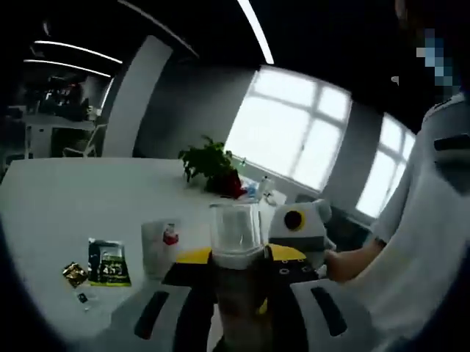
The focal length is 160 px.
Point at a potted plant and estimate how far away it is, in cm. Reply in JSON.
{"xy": [209, 161], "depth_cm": 100.5}
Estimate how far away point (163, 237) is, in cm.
29.2
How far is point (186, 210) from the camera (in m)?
0.702
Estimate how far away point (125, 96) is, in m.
1.877
